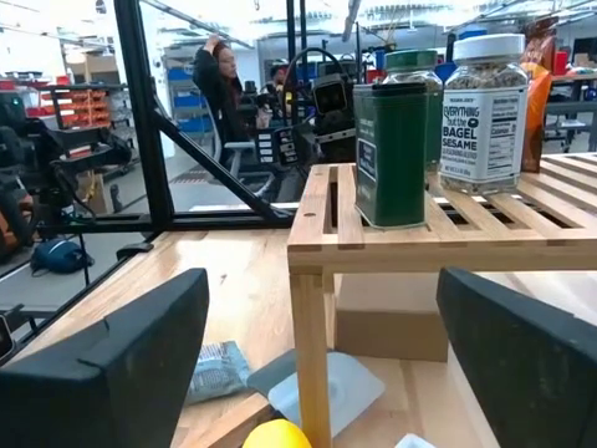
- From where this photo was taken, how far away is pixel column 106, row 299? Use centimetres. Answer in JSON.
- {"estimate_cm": 53.4}
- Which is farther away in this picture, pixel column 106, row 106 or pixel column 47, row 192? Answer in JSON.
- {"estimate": "pixel column 106, row 106"}
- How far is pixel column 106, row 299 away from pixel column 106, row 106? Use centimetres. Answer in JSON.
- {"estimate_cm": 350.8}
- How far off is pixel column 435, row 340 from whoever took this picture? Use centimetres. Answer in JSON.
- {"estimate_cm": 37.0}
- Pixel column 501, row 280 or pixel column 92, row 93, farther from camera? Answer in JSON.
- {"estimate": "pixel column 92, row 93"}
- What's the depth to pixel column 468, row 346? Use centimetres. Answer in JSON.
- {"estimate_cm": 9.4}
